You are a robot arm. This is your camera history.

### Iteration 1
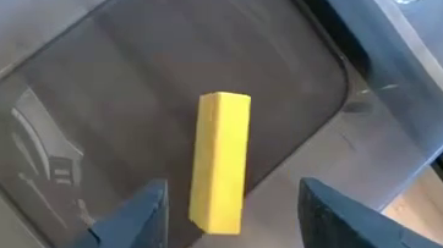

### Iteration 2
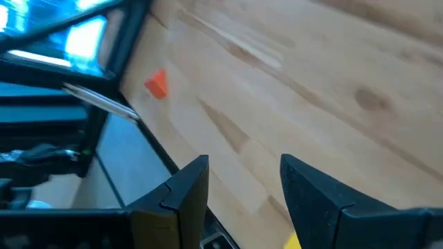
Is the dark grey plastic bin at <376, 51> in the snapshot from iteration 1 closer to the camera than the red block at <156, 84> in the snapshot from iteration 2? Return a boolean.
True
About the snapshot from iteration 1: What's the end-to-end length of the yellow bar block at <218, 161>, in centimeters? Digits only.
6.1
